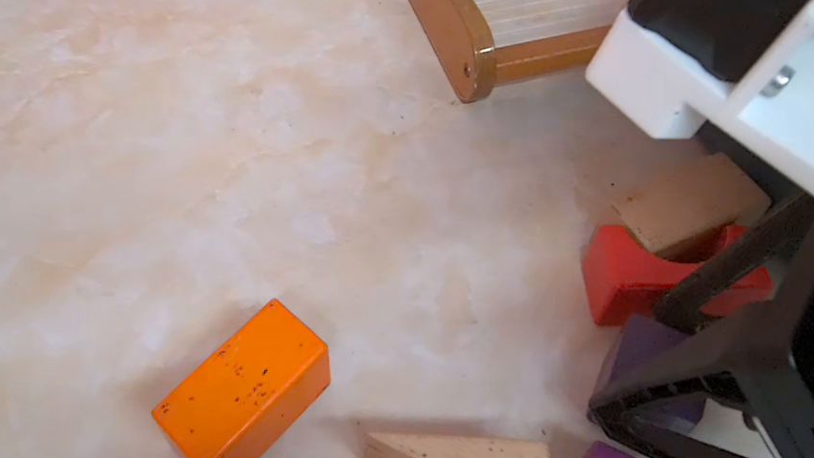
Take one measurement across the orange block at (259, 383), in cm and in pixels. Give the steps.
True size ~ 5.8 cm
Edges: (185, 456), (312, 333)
Apparent size = sqrt((312 - 185)**2 + (456 - 333)**2) = 177 px
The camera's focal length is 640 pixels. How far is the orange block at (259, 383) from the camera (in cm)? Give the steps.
Distance = focal length * true size / apparent size = 640 * 5.8 / 177 = 21.0 cm
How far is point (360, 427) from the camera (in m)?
0.24
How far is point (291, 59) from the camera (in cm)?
36.8
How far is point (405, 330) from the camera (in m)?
0.27
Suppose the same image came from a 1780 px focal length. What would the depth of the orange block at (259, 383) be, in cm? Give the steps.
Distance = focal length * true size / apparent size = 1780 * 5.8 / 177 = 58.3 cm
